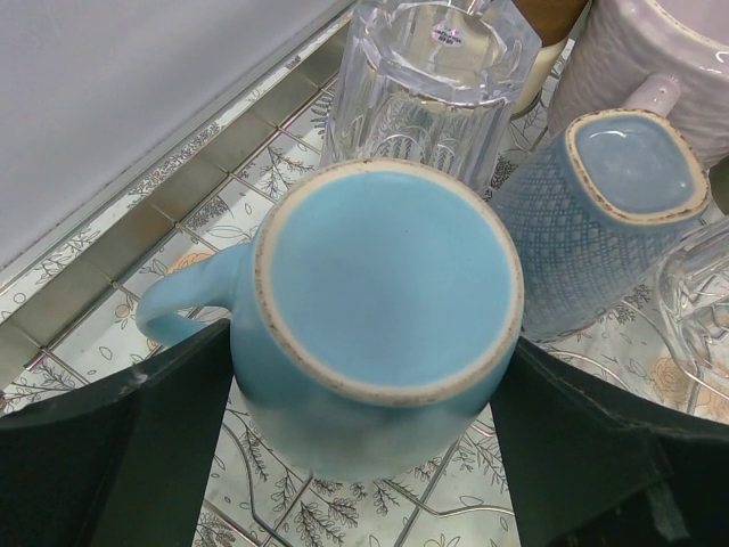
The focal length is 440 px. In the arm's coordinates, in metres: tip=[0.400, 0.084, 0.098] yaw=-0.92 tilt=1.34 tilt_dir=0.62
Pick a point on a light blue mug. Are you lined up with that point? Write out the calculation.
Light blue mug: pixel (373, 295)
Going straight down, the gripper lands at: (356, 334)
Gap right in the picture ≈ -0.002 m
Gap up in the picture ≈ -0.013 m (measured parallel to the ground, though from here the point appears above the landing spot)
Picture right, in the arm's axes = (cos(yaw), sin(yaw)) = (cos(-0.92), sin(-0.92)) = (0.606, -0.796)
Picture up, in the arm's axes = (-sin(yaw), cos(yaw)) = (0.796, 0.606)
Move = gap right · picture right + gap up · picture up = -0.002 · (0.606, -0.796) + (-0.013) · (0.796, 0.606) = (-0.012, -0.006) m
Goal = tip + move = (0.400, 0.084) + (-0.012, -0.006) = (0.388, 0.078) m
Distance to move = √((-0.012)² + (-0.006)²) = 0.013 m
Lined up (within 0.02 m)? 0.013 < 0.02, so yes
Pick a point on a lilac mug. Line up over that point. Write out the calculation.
Lilac mug: pixel (654, 56)
Going straight down, the gripper lands at: (356, 334)
Gap right in the picture ≈ 0.115 m
Gap up in the picture ≈ 0.107 m
Picture right, in the arm's axes = (cos(yaw), sin(yaw)) = (cos(-0.92), sin(-0.92)) = (0.606, -0.796)
Picture up, in the arm's axes = (-sin(yaw), cos(yaw)) = (0.796, 0.606)
Move = gap right · picture right + gap up · picture up = 0.115 · (0.606, -0.796) + 0.107 · (0.796, 0.606) = (0.155, -0.027) m
Goal = tip + move = (0.400, 0.084) + (0.155, -0.027) = (0.555, 0.057) m
Distance to move = √(0.155² + (-0.027)²) = 0.157 m
Lined up to begin with (within 0.02 m)? 0.157 ≥ 0.02, so no
